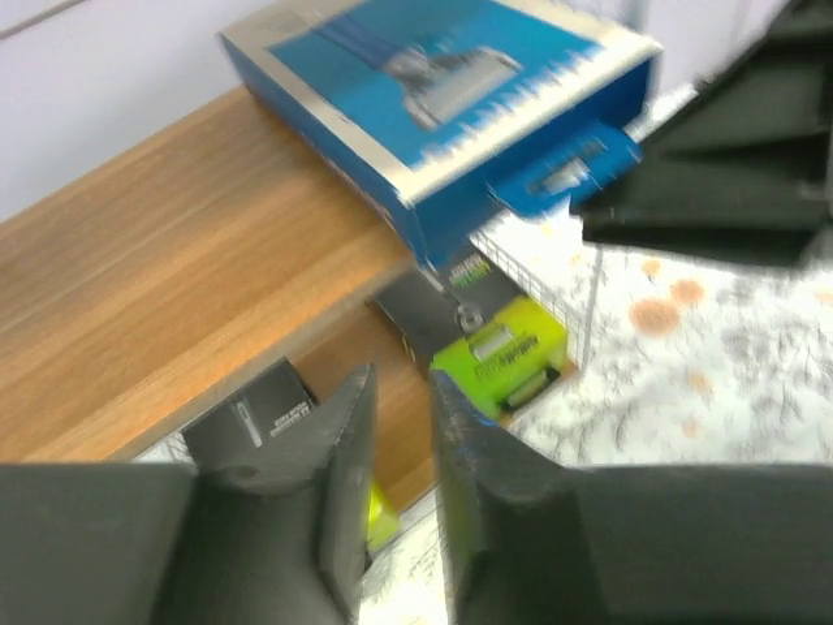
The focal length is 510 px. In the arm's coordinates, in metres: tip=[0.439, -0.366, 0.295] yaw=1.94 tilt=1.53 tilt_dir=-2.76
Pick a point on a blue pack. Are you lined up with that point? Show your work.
Blue pack: at (458, 111)
Spot straight below the gripper: (410, 404)
Offset right in the image ≈ 0.024 m
Offset up in the image ≈ 0.096 m
Image right, in the arm's axes = (cos(yaw), sin(yaw)) = (cos(1.94), sin(1.94)) = (-0.361, 0.933)
Image up, in the arm's axes = (-sin(yaw), cos(yaw)) = (-0.933, -0.361)
Move = offset right × image right + offset up × image up = 0.024 × (-0.361, 0.933) + 0.096 × (-0.933, -0.361) = (-0.098, -0.012) m
Target = tip + move = (0.439, -0.366) + (-0.098, -0.012) = (0.341, -0.378) m
Length of the move = √((-0.098)² + (-0.012)²) = 0.099 m
Lined up (within 0.02 m)? 0.099 ≥ 0.02, so no
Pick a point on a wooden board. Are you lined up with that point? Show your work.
Wooden board: at (189, 263)
Spot straight below the gripper: (410, 404)
Offset right in the image ≈ -0.099 m
Offset up in the image ≈ 0.078 m
Image right, in the arm's axes = (cos(yaw), sin(yaw)) = (cos(1.94), sin(1.94)) = (-0.361, 0.933)
Image up, in the arm's axes = (-sin(yaw), cos(yaw)) = (-0.933, -0.361)
Move = offset right × image right + offset up × image up = -0.099 × (-0.361, 0.933) + 0.078 × (-0.933, -0.361) = (-0.037, -0.121) m
Target = tip + move = (0.439, -0.366) + (-0.037, -0.121) = (0.402, -0.487) m
Length of the move = √((-0.037)² + (-0.121)²) = 0.127 m
Lined up (within 0.02 m)? 0.127 ≥ 0.02, so no
